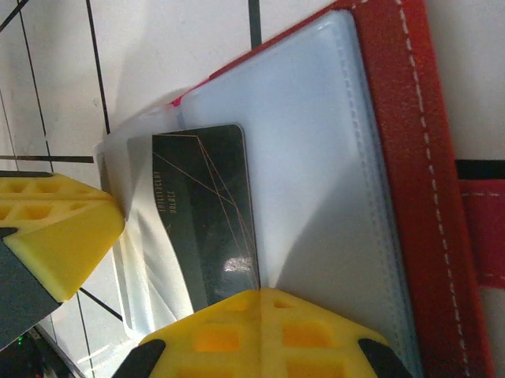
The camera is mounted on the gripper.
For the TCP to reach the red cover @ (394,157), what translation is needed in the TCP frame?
The red cover is 0.027 metres right, 0.051 metres up and 0.009 metres back.
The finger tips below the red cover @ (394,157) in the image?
Yes.
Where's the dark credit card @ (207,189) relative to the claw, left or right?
Left for the dark credit card.
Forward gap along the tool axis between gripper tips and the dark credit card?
That'd be 0.018 metres.
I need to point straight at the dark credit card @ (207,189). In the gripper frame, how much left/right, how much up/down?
To center the dark credit card @ (207,189) on the tool axis, the gripper moves 0.016 metres left and 0.030 metres up.
